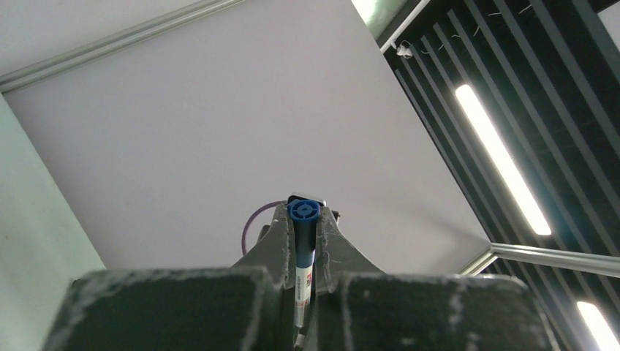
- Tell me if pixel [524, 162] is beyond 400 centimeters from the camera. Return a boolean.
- false
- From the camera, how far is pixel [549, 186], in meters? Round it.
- about 2.49 meters
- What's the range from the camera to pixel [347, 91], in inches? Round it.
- about 37 inches
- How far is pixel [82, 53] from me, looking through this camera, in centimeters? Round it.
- about 76 centimeters
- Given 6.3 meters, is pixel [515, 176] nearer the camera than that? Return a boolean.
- true
